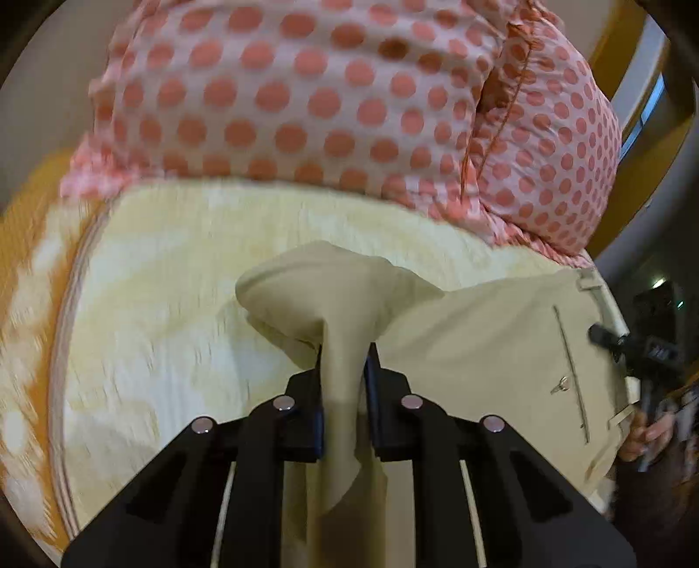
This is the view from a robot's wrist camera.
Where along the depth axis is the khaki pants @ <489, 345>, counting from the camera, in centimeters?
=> 16.2
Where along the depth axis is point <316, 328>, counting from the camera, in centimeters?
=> 12.3
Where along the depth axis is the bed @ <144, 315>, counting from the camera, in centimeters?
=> 12.7
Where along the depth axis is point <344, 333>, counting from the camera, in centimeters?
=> 11.3
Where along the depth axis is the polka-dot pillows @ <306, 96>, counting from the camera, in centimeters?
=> 18.0
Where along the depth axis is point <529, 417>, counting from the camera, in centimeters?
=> 13.4
